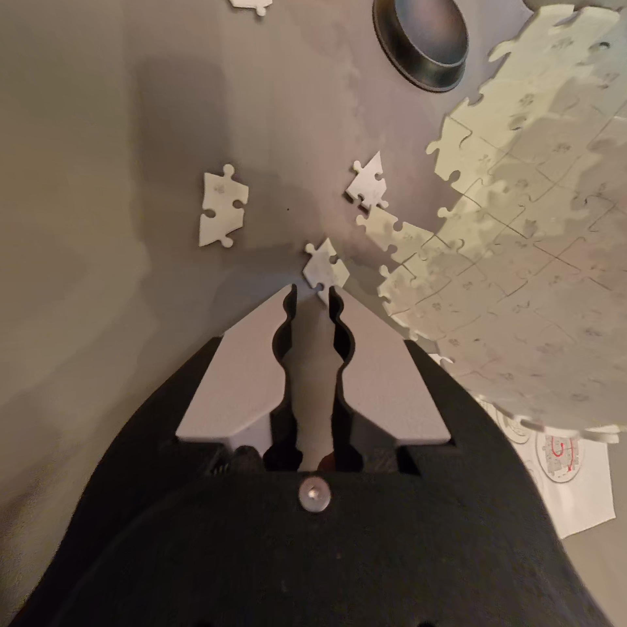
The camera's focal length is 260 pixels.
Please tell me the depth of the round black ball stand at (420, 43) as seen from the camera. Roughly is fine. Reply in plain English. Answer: The camera depth at the round black ball stand at (420, 43) is 192 millimetres.
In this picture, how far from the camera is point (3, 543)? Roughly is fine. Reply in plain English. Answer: Relative to the camera, point (3, 543) sits at a depth of 102 millimetres.
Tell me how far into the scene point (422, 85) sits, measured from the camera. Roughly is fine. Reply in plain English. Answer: The distance from the camera to point (422, 85) comes out to 203 millimetres.
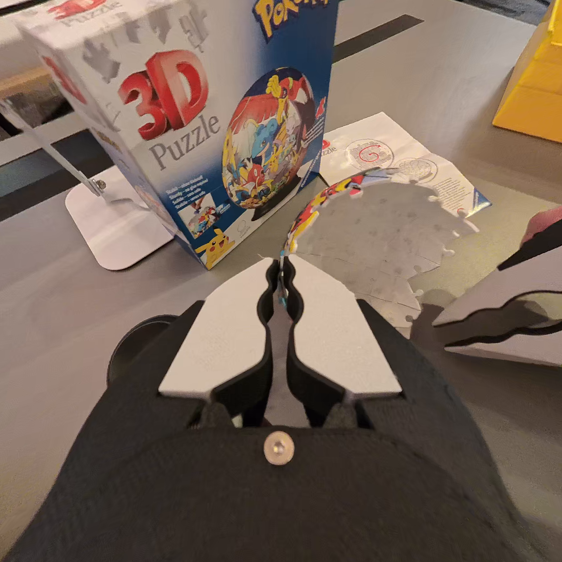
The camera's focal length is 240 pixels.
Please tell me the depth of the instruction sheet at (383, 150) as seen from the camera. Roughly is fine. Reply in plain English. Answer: The camera depth at the instruction sheet at (383, 150) is 331 millimetres.
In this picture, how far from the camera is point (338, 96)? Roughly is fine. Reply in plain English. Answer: Relative to the camera, point (338, 96) sits at a depth of 390 millimetres.
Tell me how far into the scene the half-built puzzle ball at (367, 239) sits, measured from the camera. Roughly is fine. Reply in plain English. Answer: The distance from the camera to the half-built puzzle ball at (367, 239) comes out to 181 millimetres.
